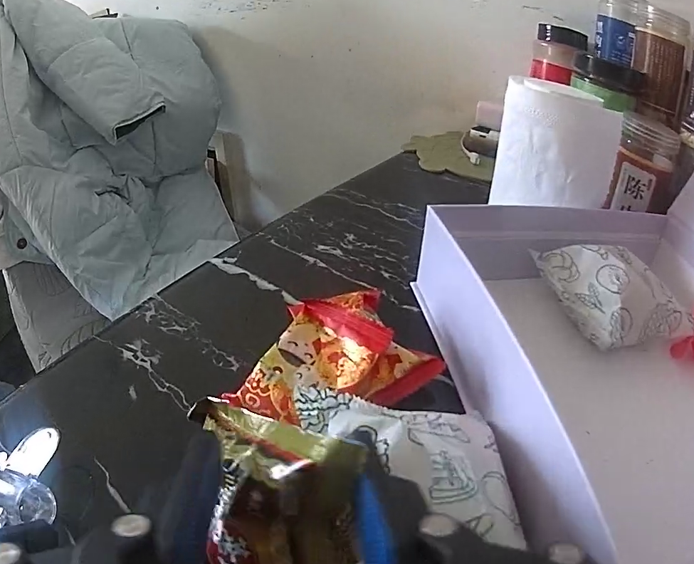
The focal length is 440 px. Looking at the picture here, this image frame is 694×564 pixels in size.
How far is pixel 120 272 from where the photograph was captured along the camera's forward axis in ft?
1.99

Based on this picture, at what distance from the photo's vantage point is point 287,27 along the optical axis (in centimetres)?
63.2

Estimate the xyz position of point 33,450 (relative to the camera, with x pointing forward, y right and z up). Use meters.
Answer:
(0.163, -0.153, -0.081)

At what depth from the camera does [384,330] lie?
0.614 ft

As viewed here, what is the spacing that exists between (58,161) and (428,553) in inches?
27.20

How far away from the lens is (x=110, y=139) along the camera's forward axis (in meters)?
0.58

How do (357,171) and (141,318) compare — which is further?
(357,171)

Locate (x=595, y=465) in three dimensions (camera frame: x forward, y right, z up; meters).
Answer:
(0.174, 0.124, -0.083)

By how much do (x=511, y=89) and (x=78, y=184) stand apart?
583mm

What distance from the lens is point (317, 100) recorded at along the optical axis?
67.7cm

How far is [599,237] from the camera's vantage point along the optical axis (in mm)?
280

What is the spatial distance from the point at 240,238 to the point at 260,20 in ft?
1.39

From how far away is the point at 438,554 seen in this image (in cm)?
6.7

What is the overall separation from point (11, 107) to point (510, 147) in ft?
2.09

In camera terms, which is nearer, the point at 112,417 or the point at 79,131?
the point at 112,417

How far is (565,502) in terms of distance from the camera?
12.0cm

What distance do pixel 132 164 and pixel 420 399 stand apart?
66.7 cm

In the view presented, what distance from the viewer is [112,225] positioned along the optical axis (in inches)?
23.82

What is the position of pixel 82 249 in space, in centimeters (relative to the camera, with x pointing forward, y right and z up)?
(55.1, -37.8, 5.5)

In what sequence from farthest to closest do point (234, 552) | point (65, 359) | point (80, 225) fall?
point (80, 225) → point (65, 359) → point (234, 552)

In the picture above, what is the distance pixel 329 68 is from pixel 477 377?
0.59 metres

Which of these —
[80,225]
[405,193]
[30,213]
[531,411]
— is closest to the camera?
[531,411]

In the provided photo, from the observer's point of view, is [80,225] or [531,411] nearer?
[531,411]
